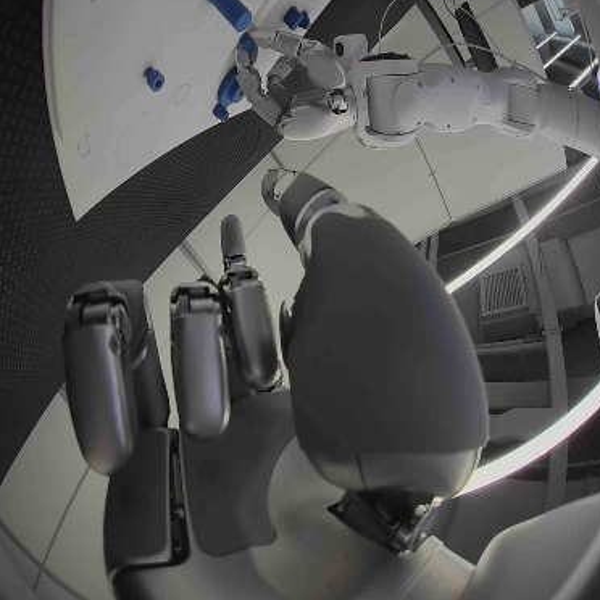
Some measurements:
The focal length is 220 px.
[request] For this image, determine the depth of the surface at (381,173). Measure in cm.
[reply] The depth is 98.3 cm.
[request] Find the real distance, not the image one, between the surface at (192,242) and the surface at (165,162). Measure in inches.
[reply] Best guess: 43.0 in.
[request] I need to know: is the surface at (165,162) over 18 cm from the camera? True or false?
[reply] True
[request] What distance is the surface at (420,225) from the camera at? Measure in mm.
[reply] The depth is 1054 mm.
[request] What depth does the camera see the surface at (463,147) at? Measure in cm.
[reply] Approximately 81.5 cm.
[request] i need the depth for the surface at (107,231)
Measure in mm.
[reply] Roughly 256 mm.
